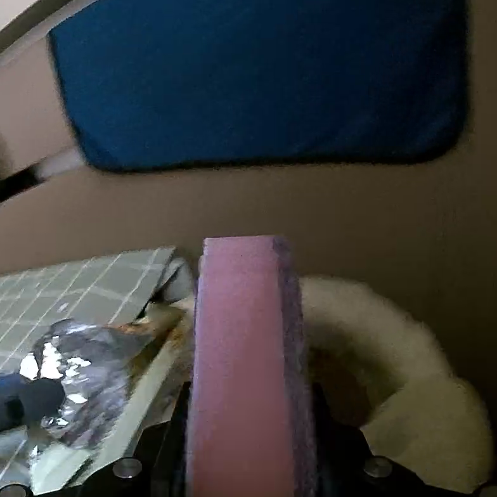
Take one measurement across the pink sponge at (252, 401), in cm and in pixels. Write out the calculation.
Physical size ≈ 3.1 cm
Endpoints: (190, 401), (311, 401)
Size in the image = 311 - 190 = 121 px
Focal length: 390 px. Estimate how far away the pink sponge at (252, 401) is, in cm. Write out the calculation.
Distance from the camera = focal length × physical size / size in the image = 390 × 3.1 / 121 = 10.0 cm
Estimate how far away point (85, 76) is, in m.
0.310
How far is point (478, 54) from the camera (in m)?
0.219
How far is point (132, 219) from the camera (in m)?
0.417
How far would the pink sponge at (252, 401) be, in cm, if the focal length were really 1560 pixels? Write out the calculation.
Distance from the camera = focal length × physical size / size in the image = 1560 × 3.1 / 121 = 40.0 cm
